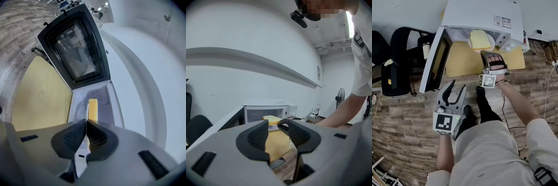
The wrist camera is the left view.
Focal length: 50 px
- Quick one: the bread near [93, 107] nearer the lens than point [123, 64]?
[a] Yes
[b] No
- [a] Yes
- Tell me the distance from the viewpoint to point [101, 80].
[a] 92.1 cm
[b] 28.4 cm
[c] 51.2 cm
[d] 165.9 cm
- [b] 28.4 cm
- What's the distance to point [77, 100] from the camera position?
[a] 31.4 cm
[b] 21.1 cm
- [a] 31.4 cm
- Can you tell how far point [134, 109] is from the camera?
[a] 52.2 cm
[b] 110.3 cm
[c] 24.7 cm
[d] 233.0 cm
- [a] 52.2 cm
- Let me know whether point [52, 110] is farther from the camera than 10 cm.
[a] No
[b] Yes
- [b] Yes
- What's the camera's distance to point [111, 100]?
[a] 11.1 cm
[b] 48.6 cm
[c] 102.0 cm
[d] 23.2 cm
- [d] 23.2 cm
